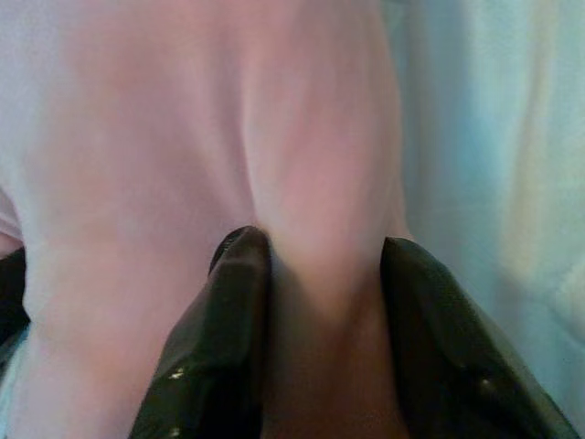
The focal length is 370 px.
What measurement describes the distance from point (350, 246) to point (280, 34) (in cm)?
5.2

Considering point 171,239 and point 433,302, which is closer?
point 433,302

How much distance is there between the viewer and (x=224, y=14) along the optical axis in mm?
90

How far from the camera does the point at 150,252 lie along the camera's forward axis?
0.334 feet

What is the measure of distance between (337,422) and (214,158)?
0.229ft

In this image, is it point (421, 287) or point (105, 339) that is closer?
point (421, 287)

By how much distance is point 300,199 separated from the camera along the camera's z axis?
8.5 centimetres

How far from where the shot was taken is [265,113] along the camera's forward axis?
0.292 feet

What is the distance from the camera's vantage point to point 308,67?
3.40 inches

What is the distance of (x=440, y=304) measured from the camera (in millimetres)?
67

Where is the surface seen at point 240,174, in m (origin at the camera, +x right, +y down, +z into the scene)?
(-0.014, -0.011, 0.097)

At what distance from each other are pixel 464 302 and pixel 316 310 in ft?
0.10

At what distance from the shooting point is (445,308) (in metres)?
0.07

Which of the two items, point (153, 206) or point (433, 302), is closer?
point (433, 302)

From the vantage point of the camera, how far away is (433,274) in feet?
0.24

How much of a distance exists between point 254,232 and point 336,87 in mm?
39

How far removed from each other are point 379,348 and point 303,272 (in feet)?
0.08

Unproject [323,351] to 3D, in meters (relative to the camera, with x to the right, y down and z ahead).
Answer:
(0.006, 0.029, 0.078)

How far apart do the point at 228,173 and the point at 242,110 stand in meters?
0.02

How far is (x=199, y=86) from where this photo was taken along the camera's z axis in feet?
0.32

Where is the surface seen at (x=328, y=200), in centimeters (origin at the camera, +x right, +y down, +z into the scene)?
(0.8, -0.3, 8.4)
